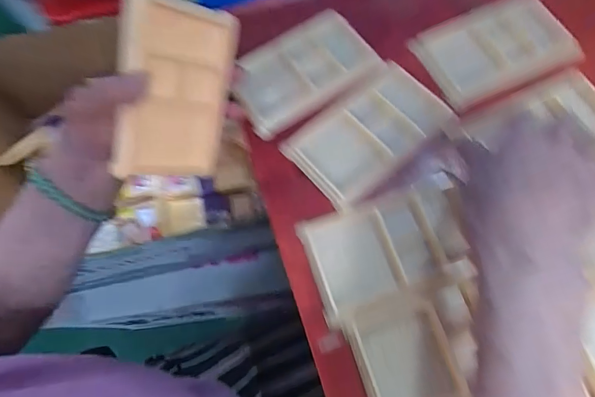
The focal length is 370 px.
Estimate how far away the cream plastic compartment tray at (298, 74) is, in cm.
34.1
